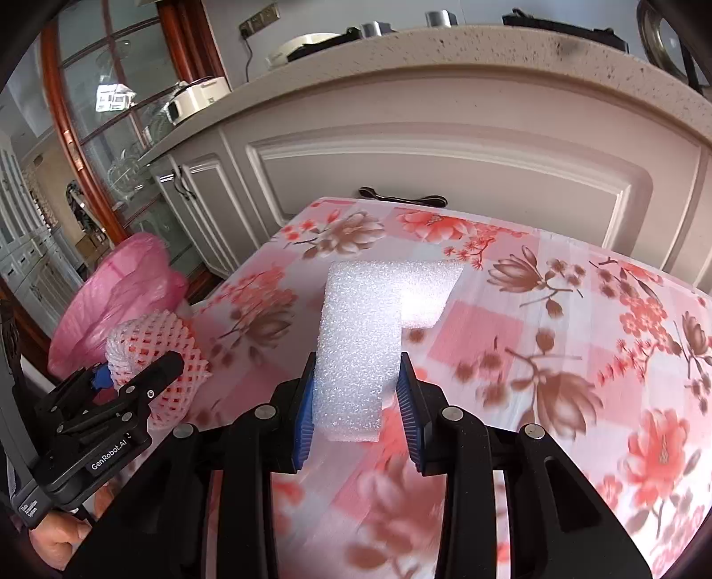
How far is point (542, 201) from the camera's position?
23.7 centimetres

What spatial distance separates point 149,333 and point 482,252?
11.30 inches

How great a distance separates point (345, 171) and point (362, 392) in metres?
0.344

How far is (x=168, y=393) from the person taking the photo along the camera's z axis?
15.6cm

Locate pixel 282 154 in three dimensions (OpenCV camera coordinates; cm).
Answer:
(-13.0, -23.7, 41.1)

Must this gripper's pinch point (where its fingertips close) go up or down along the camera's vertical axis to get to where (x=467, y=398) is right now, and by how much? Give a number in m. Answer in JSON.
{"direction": "down", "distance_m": 0.027}

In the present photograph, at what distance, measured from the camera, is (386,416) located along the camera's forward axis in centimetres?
15.4

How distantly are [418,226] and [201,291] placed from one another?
4.653 ft

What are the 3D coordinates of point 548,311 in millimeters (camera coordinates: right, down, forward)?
(145, 13, 174)

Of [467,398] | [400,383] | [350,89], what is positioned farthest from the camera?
[350,89]

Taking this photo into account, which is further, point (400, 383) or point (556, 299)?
point (556, 299)

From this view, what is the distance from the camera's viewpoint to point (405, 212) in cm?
30.6

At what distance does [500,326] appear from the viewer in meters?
0.178

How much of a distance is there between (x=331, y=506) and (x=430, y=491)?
56 mm

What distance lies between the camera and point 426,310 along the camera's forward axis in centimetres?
13.1

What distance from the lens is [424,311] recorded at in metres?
0.131

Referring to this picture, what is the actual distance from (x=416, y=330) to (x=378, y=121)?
0.815ft

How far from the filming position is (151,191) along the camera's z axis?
3.337ft

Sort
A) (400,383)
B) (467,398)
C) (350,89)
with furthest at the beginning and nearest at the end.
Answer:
(350,89)
(467,398)
(400,383)

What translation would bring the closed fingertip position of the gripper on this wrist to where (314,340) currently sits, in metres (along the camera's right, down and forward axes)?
(-0.036, -0.001, 0.080)

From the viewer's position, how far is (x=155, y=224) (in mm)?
1085

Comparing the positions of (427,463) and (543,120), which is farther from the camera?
(543,120)

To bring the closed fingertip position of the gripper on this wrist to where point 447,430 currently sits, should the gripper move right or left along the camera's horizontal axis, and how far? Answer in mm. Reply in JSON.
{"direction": "right", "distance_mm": 25}

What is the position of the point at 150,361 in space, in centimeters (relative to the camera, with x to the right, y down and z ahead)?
(-15.0, 4.8, 15.2)

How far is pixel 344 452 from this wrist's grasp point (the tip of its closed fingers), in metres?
0.060

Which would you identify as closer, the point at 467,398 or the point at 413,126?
the point at 467,398

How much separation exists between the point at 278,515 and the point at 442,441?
0.409ft
